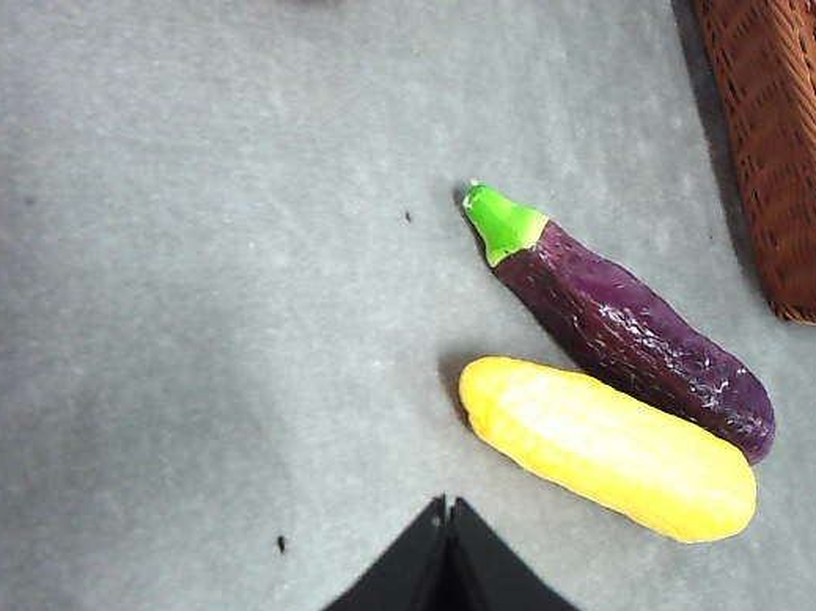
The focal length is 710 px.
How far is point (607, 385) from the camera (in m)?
0.258
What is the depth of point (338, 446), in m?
0.218
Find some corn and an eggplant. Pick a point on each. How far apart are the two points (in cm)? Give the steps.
Corn: pixel (584, 435), depth ≈ 23.8 cm
Eggplant: pixel (618, 330), depth ≈ 26.7 cm
Offset across the image ≈ 4.1 cm
Depth offset = 26.7 - 23.8 = 2.9 cm
Straight-line distance = √(offset across the image² + depth offset²) = √(4.1² + 2.9²) = 5.0 cm
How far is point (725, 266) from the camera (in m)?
0.370
